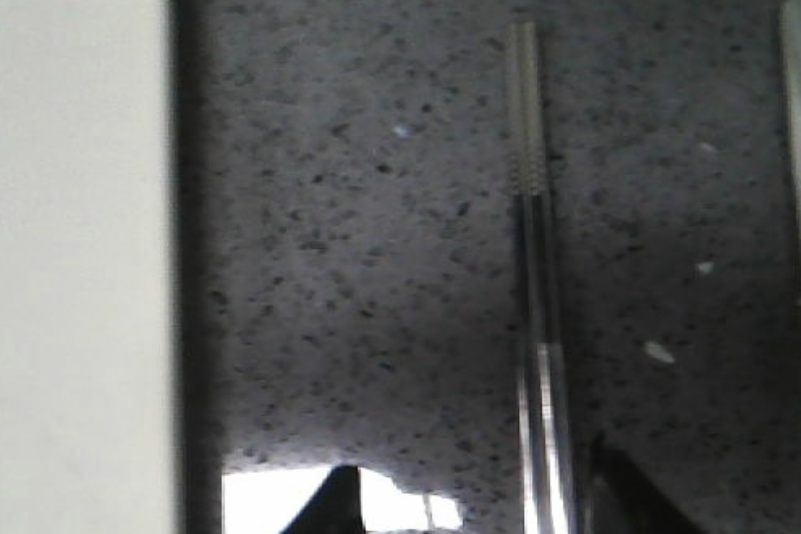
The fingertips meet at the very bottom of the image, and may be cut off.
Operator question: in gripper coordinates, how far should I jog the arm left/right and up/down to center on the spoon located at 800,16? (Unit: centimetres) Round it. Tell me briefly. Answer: Shift 7 cm right and 7 cm up.
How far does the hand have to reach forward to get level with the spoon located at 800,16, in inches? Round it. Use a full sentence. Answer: To be level with the spoon located at 800,16, the gripper must still advance 4 in.
